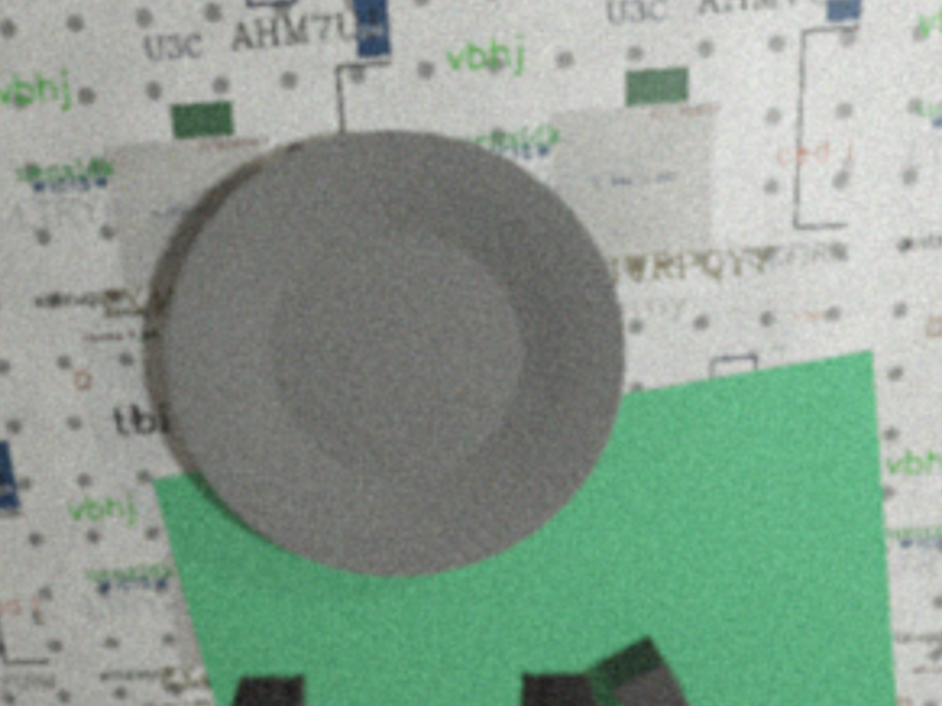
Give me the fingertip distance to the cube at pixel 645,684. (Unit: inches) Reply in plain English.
That's about 13.0 inches.

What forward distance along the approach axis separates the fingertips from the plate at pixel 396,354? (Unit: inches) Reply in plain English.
11.3 inches forward.

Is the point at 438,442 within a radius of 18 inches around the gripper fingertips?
yes

